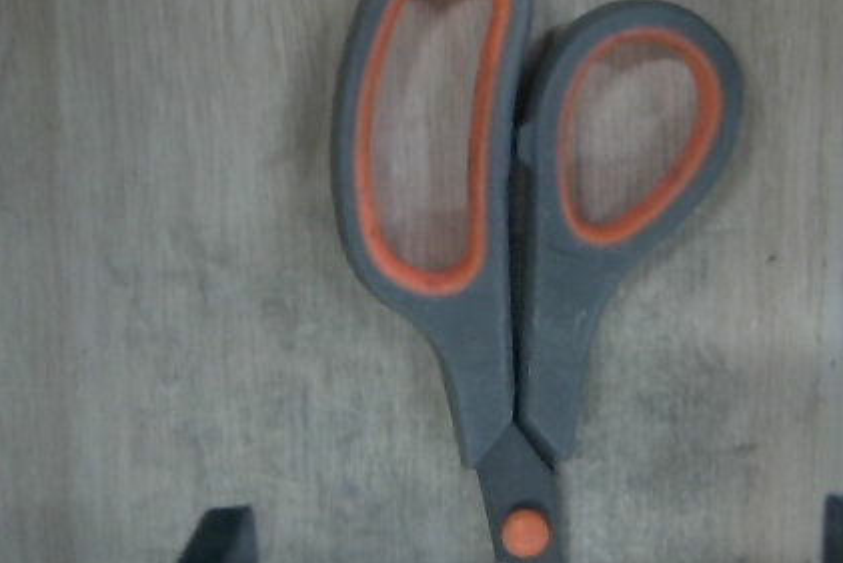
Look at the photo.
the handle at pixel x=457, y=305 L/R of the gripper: left
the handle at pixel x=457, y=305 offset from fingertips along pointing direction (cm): 2
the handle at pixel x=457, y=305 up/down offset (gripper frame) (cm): up by 3
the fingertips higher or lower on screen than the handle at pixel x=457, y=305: lower
